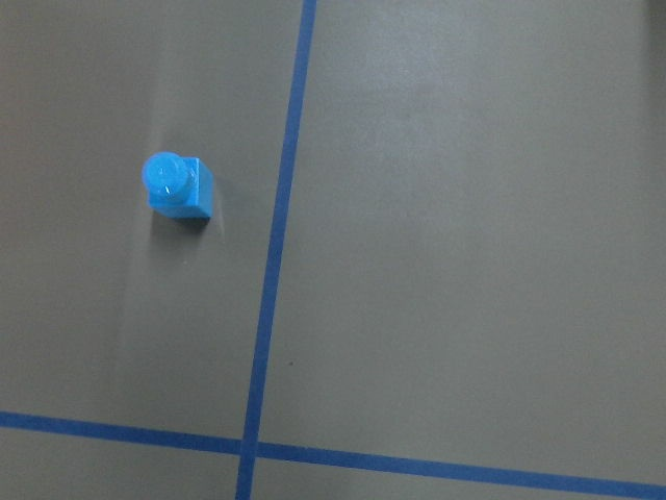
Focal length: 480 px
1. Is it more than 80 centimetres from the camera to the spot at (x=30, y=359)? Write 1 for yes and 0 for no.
0
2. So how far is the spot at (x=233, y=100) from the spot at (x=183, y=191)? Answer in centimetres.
9.5
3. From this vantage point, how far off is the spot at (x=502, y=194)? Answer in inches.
13.5
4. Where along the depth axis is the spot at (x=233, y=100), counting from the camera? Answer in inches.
13.7
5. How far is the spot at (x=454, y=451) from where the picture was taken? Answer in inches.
12.6
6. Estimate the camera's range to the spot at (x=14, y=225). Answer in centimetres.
33.3
